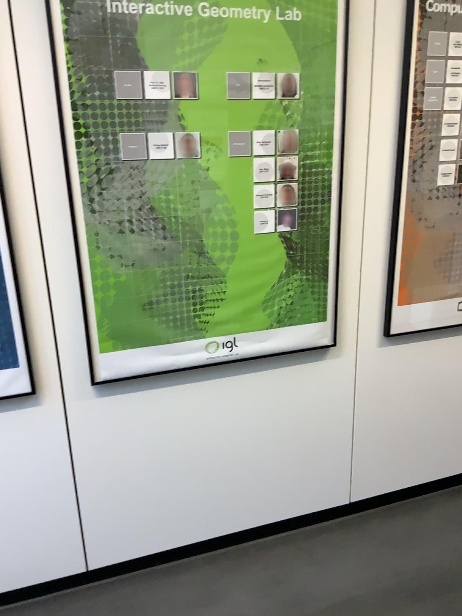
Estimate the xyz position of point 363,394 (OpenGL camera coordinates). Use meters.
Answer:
(0.55, -0.39, -2.11)

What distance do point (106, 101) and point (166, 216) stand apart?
0.38 meters

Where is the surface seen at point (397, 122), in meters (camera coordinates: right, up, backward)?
(0.59, 0.63, -1.81)

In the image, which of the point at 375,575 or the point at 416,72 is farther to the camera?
the point at 375,575

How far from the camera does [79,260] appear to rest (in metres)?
1.60

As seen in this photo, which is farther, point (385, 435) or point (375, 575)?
point (385, 435)

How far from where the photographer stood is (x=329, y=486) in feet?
7.21

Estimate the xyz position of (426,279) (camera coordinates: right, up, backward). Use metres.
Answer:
(0.77, 0.09, -2.02)

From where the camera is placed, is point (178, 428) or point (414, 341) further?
point (414, 341)

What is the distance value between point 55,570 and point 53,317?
0.97 m

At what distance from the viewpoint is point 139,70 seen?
58.5 inches

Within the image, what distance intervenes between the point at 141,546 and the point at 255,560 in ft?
1.49

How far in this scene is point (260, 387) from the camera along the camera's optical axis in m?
1.95

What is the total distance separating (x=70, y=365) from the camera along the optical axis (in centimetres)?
168

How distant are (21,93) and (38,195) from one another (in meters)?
0.28

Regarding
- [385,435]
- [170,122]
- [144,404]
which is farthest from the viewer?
[385,435]

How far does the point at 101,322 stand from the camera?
5.45 ft

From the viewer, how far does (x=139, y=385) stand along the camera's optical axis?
1.78 meters

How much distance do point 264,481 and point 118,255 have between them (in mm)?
1113

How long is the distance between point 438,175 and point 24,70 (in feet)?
4.69

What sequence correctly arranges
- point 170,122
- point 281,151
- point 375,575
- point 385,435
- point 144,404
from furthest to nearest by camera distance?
point 385,435
point 375,575
point 144,404
point 281,151
point 170,122

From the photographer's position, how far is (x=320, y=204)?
1.78 metres

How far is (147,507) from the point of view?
6.37 feet
